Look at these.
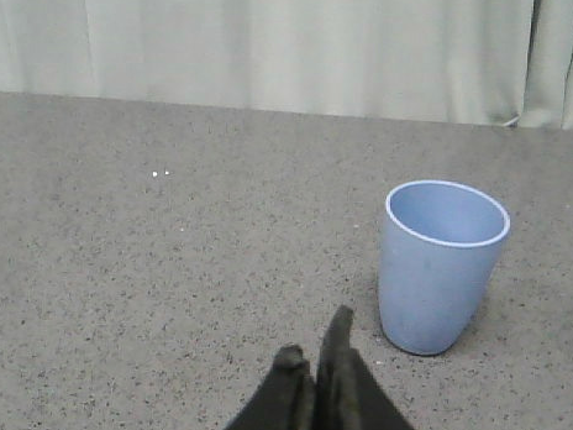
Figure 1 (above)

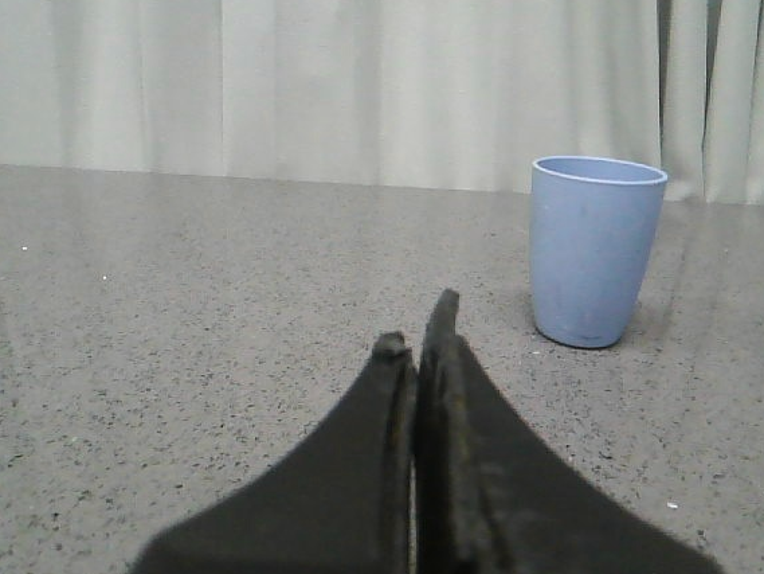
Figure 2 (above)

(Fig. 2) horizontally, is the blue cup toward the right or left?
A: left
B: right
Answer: B
